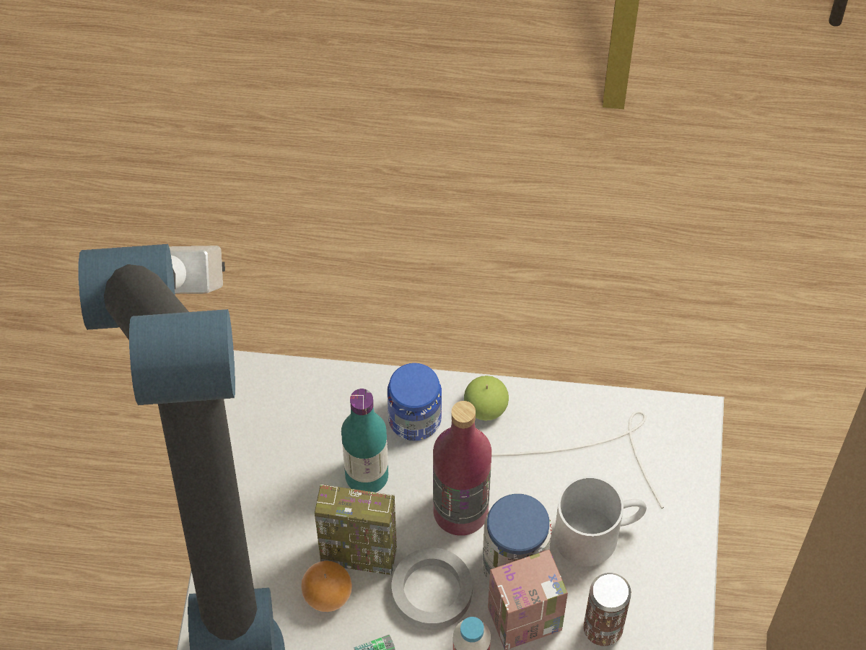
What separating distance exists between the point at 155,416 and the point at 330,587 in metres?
1.285

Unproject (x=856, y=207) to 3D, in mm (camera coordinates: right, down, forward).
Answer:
(856, -237, 4110)

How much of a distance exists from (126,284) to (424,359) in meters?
1.671

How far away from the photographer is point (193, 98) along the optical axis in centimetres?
424.2

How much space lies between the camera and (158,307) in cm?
221.1

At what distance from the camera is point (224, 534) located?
236.8cm

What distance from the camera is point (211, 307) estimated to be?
13.121 ft

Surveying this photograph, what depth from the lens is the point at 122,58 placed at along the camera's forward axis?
4.292 metres

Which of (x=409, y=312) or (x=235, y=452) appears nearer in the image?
(x=235, y=452)

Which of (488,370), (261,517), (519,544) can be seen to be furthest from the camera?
(488,370)

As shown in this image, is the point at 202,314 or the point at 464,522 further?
the point at 464,522

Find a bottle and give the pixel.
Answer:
[461,474]

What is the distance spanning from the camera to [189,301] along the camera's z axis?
157.70 inches

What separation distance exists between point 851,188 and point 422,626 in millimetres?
1804

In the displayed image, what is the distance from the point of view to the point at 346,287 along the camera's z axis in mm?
4020

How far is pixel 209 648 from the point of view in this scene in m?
2.550

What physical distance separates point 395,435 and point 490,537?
11.06 inches

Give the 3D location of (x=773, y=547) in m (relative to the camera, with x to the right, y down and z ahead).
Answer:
(0.629, 0.409, 3.752)
